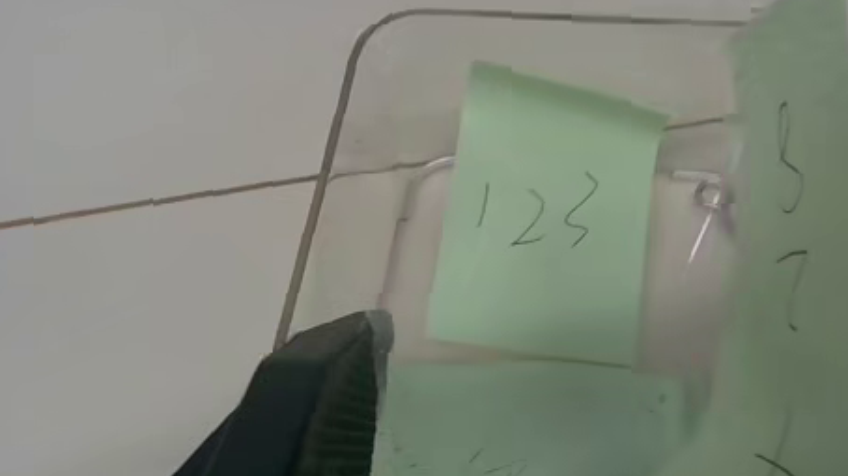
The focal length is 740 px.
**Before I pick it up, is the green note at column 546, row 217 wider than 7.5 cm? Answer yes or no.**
no

